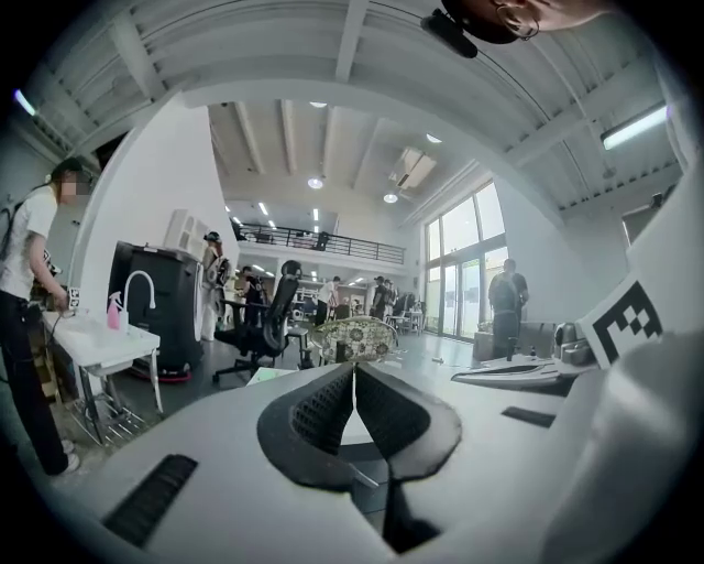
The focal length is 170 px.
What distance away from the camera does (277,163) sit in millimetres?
5319

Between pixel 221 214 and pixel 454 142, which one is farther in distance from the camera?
pixel 221 214

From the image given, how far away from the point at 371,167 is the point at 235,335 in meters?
6.19

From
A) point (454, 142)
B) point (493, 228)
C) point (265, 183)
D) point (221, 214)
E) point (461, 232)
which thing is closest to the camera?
point (454, 142)

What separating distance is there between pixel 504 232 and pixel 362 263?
15.569 feet

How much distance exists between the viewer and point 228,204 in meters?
5.33

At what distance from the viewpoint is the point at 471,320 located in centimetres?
386.9

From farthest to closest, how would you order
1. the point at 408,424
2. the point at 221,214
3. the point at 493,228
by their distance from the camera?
the point at 493,228
the point at 221,214
the point at 408,424

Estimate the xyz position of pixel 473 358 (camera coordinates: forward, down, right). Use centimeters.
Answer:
(253.1, 144.0, 223.8)

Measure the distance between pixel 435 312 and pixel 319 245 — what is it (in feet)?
16.02

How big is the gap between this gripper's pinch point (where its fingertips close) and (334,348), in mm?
816

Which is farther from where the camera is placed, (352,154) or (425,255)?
(425,255)

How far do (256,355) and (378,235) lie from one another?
247.81 inches

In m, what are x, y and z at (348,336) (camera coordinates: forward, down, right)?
(0.838, 0.288, -0.026)

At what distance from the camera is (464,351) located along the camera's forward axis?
2.99 m

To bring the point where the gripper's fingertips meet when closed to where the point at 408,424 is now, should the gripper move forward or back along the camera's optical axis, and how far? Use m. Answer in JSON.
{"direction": "back", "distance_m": 0.050}

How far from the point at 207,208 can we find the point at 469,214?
6521 mm

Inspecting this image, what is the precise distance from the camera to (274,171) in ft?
18.01

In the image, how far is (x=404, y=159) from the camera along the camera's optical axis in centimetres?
411.5

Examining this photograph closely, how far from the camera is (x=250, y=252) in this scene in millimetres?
5559

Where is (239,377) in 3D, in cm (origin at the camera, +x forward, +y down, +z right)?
(123.2, 88.9, -105.3)

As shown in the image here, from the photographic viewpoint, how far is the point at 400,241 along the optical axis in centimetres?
684.7

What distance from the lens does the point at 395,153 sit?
442.2cm

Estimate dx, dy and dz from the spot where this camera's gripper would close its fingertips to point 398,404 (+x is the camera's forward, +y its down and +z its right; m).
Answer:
(-0.043, 0.006, 0.014)

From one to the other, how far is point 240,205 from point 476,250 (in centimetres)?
829.6

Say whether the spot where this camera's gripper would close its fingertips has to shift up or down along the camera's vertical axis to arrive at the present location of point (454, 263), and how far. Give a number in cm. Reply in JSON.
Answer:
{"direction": "up", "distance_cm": 59.2}

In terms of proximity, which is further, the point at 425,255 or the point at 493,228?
the point at 425,255
